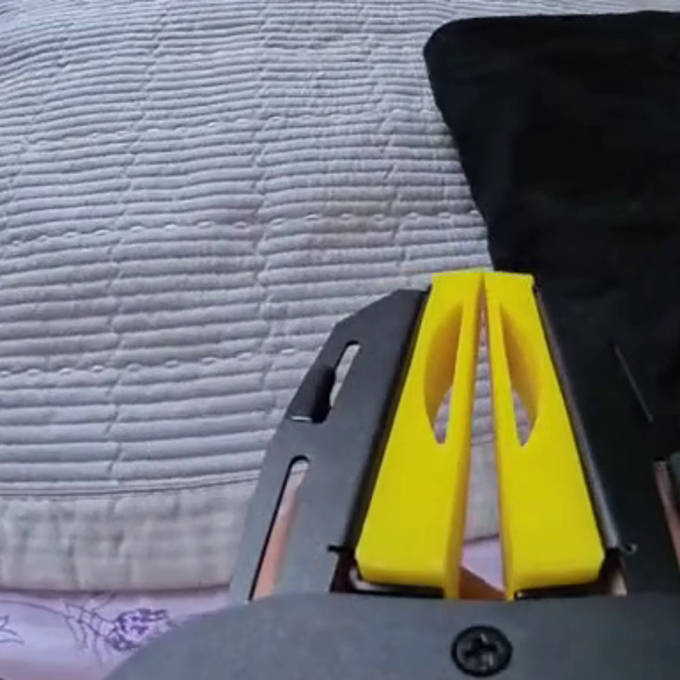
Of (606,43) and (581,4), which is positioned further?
(581,4)

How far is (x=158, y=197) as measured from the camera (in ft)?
1.045

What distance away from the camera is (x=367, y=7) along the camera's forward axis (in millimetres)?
390

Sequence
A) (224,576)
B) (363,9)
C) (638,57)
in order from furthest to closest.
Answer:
(363,9), (638,57), (224,576)

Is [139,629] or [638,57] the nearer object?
[139,629]

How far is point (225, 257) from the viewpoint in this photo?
308 millimetres

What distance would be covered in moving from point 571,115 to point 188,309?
29.1 centimetres

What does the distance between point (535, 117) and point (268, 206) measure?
0.197 meters

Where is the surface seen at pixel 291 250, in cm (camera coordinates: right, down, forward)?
(-3.1, -5.4, 31.1)

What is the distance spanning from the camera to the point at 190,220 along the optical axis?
312mm

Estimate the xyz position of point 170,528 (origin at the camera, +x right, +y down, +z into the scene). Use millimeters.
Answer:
(-95, 101, 263)

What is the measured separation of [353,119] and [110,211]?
18.0cm

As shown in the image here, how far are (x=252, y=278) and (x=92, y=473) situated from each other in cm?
14.6

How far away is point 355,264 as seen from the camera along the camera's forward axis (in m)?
0.311

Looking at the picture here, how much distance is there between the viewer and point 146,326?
0.294 meters

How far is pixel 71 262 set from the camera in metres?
0.301

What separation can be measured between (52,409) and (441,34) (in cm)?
37.5

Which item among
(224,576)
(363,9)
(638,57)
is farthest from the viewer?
(363,9)

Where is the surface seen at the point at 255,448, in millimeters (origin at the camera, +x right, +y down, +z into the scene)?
(-47, 59, 276)

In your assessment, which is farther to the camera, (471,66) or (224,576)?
(471,66)

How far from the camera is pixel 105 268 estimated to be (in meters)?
0.301

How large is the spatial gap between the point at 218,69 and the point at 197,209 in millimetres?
132

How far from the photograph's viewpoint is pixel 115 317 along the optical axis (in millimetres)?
295
